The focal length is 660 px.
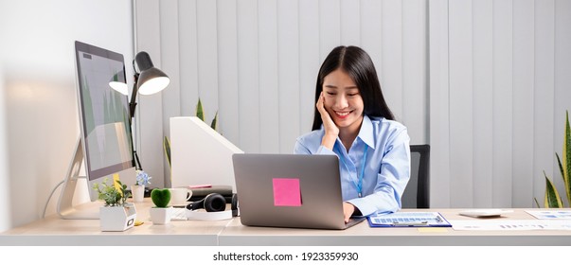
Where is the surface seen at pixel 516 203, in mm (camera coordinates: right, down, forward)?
(1467, 448, 4180)

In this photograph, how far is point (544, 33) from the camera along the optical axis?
411cm

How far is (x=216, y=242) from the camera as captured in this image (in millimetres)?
1916

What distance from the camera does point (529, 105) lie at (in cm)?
413

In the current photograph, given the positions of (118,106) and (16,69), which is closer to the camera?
(16,69)

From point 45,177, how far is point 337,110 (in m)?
1.11

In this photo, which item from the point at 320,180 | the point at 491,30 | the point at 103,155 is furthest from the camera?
the point at 491,30

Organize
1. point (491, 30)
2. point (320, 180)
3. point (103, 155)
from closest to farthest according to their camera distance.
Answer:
1. point (320, 180)
2. point (103, 155)
3. point (491, 30)

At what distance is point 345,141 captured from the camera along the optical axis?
2.63m

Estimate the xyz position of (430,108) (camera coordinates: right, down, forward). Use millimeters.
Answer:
(915, -153, 4160)

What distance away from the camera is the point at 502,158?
4.17 meters

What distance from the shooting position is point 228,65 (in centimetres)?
420

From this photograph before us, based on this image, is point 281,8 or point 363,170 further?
point 281,8

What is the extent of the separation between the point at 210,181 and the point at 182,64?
146 cm

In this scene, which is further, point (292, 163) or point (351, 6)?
point (351, 6)

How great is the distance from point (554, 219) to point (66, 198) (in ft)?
5.57

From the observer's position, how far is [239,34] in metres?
4.20

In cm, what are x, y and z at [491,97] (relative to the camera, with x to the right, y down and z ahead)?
(130, -22, 414)

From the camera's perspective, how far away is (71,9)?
2689 millimetres

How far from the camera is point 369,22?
13.7ft

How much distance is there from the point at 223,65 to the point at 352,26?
34.0 inches

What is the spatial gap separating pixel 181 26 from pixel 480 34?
1.89m

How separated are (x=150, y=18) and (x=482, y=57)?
2.11 m
